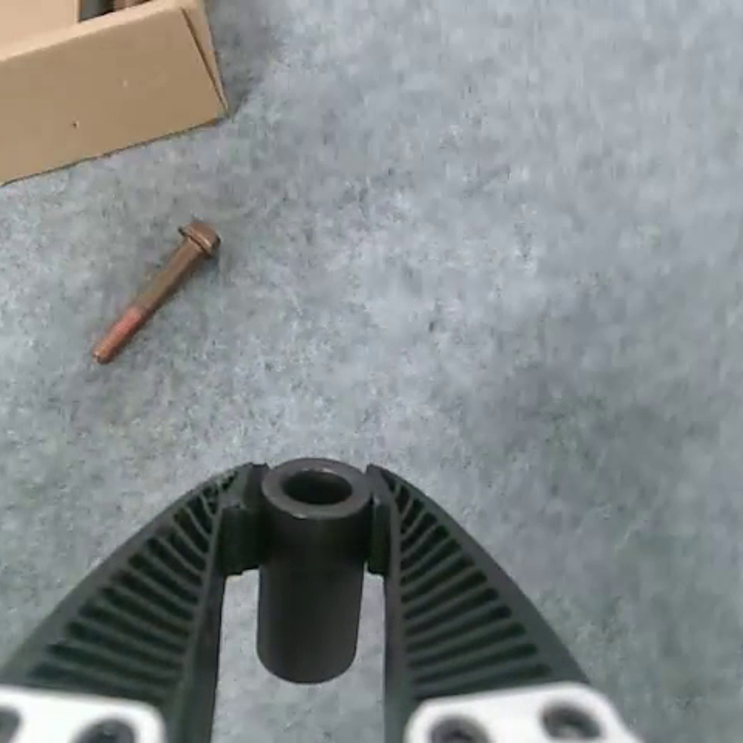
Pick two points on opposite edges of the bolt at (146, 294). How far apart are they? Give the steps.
True size ≈ 7.2 cm
Edge pixels: (95, 347), (211, 227)
Apparent size = √((211 - 95)² + (347 - 227)²) = 167 px
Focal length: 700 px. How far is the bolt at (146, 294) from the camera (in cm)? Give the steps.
Distance from the camera = focal length · true size / apparent size = 700 · 7.2 / 167 = 30.2 cm
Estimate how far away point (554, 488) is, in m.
0.26
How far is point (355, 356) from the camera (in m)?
0.29
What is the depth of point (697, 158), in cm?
30.5
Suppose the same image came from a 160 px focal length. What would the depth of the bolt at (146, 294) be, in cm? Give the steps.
Distance from the camera = focal length · true size / apparent size = 160 · 7.2 / 167 = 6.9 cm
